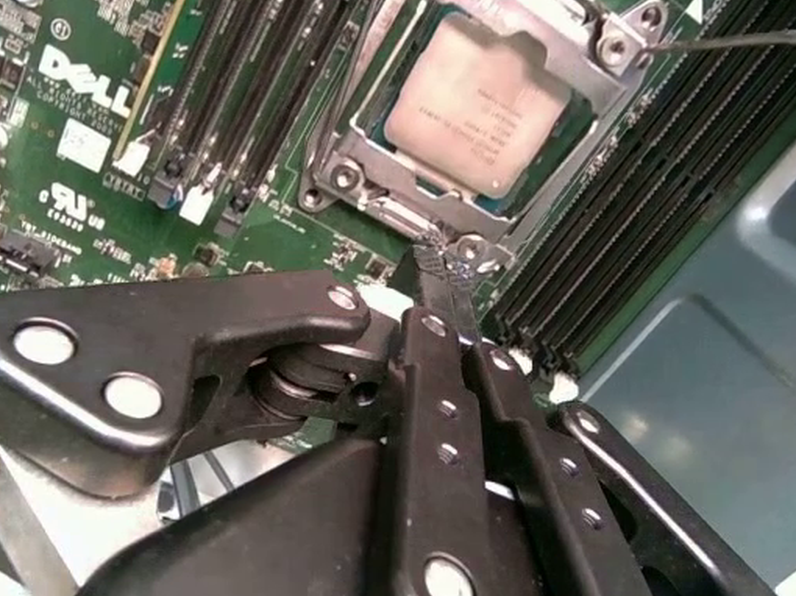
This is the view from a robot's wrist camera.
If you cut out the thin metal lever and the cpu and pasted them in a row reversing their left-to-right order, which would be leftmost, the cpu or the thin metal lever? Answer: The thin metal lever
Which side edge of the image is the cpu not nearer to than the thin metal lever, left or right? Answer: Right
